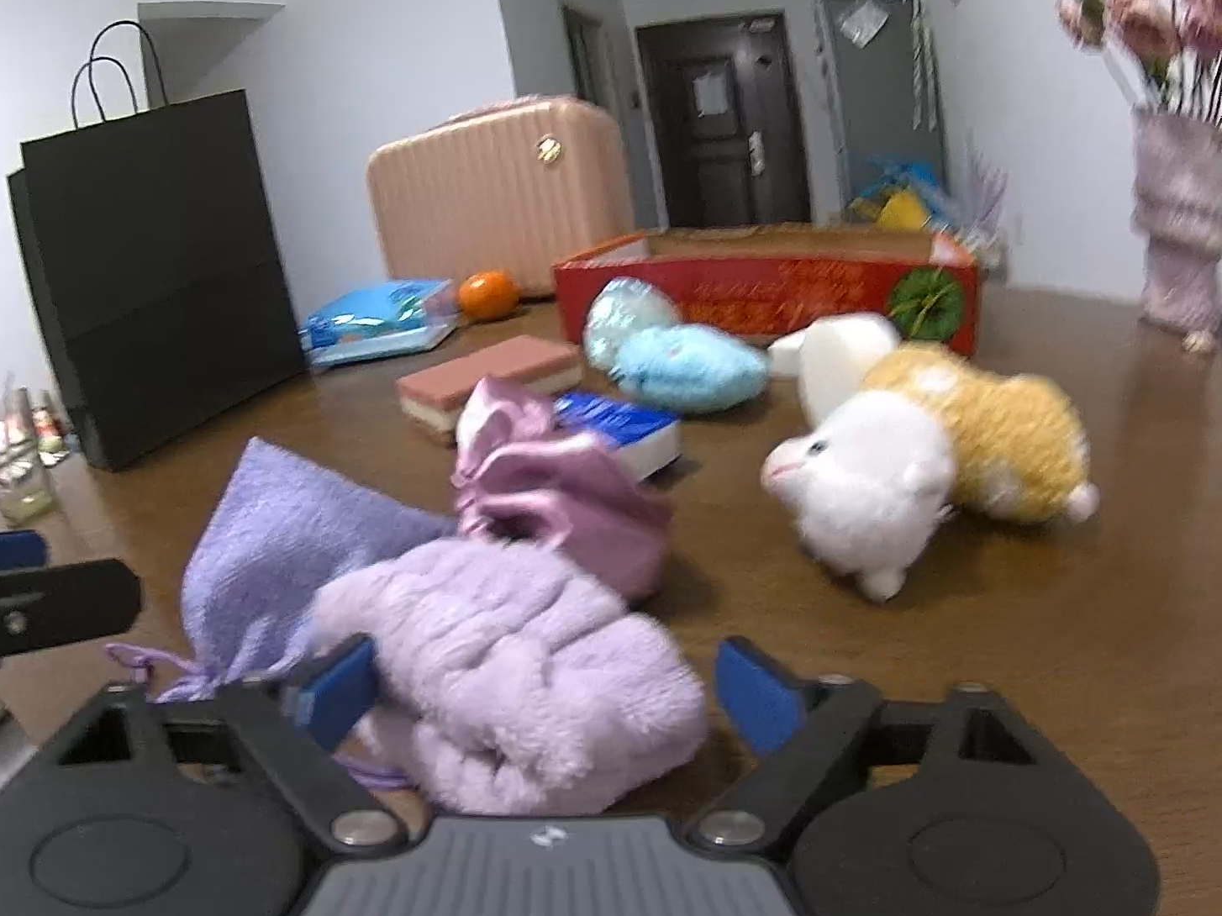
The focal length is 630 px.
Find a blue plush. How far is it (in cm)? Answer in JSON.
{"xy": [687, 371], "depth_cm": 32.5}
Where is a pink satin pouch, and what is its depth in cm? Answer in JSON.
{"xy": [529, 480], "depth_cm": 19.5}
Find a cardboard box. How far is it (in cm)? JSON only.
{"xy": [752, 283], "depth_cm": 41.4}
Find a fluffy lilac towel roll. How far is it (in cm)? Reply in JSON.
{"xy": [529, 697], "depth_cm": 11.3}
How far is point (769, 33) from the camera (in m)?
3.512
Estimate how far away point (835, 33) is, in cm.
214.0
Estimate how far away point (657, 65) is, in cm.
399.0
